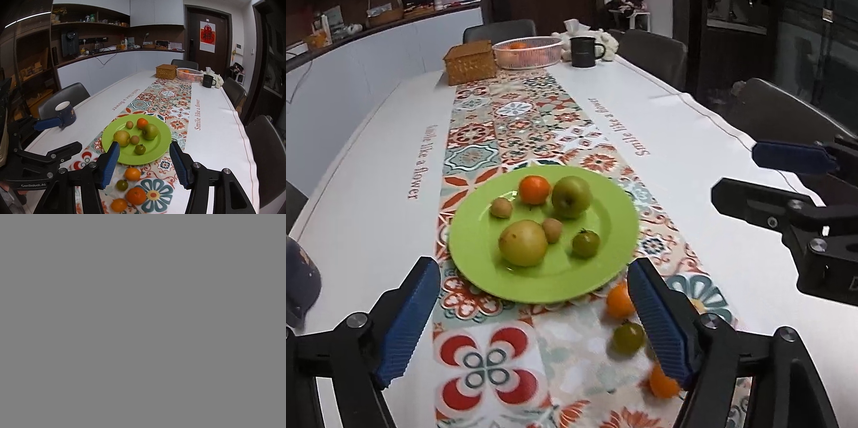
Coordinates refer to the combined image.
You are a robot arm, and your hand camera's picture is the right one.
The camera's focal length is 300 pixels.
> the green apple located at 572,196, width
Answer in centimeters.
4.7 cm
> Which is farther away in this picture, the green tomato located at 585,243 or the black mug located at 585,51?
The black mug
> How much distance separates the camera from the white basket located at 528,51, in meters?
0.927 m
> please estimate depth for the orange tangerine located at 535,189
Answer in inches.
14.5 in
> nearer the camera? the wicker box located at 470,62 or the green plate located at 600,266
The green plate
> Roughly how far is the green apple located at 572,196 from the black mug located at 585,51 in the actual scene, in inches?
28.6 in
